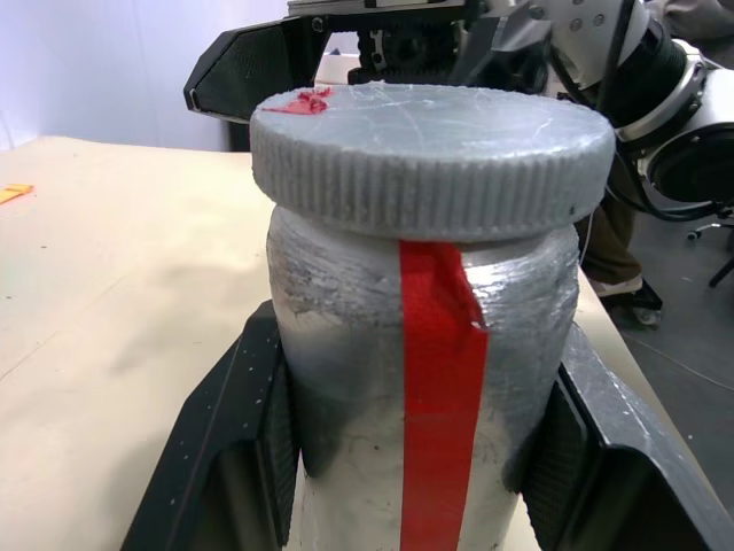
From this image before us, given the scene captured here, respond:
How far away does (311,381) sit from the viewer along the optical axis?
0.064 m

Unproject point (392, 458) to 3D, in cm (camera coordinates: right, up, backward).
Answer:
(0.4, -2.5, -6.3)

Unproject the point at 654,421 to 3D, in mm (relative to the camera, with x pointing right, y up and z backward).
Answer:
(39, -19, -60)

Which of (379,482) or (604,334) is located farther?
(604,334)

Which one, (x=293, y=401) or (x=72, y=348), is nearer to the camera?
(x=293, y=401)

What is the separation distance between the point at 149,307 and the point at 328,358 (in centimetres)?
31.6

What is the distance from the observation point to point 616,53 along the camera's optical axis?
0.708ft

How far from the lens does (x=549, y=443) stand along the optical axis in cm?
6.7

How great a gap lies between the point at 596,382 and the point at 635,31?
228 millimetres

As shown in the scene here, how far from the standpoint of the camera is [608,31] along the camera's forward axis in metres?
0.210

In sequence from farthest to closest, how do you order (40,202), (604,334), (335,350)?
(40,202) → (604,334) → (335,350)

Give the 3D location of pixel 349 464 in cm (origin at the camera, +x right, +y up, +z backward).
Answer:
(-0.3, -2.8, -6.7)

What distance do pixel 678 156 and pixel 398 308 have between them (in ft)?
0.920

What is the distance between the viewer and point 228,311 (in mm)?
334

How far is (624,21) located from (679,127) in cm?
8.4

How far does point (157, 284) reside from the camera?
0.362 metres

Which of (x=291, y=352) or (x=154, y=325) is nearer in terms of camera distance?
(x=291, y=352)

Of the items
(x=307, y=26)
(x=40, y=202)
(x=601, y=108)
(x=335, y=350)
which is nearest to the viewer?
(x=335, y=350)

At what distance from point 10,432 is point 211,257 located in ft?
0.667

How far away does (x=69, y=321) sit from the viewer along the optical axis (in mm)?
315

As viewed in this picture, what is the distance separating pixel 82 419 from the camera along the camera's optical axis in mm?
242

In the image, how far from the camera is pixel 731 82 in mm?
248

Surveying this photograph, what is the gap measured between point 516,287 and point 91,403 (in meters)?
0.272
